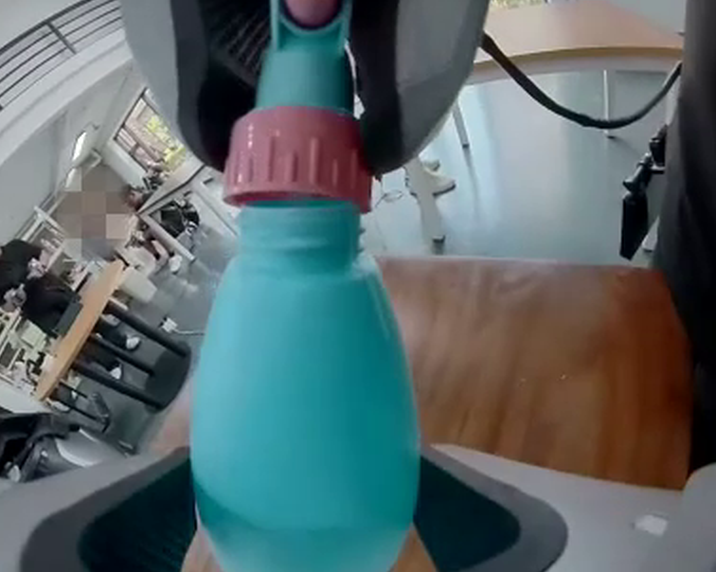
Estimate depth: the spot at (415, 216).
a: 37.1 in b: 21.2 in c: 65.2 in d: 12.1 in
c: 65.2 in
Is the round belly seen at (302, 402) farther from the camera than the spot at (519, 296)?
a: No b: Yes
a: No
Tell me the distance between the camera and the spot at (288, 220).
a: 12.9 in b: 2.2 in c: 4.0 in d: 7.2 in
b: 2.2 in
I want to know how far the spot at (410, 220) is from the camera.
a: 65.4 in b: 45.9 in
a: 65.4 in
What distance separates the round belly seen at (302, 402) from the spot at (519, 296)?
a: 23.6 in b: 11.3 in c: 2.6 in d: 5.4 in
b: 11.3 in
